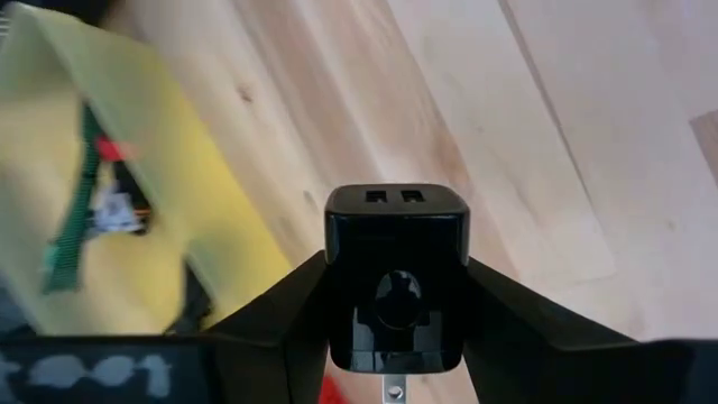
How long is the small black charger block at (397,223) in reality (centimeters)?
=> 4.4 cm.
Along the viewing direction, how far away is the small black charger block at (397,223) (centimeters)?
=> 7.3 cm.
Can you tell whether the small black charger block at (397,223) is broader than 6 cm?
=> No.
